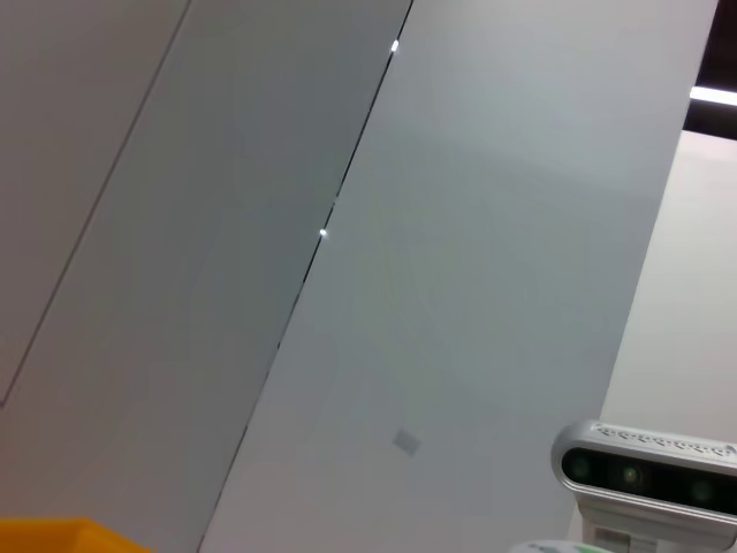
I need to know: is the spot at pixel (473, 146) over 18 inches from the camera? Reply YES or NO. YES
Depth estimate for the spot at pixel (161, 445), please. 0.723 meters
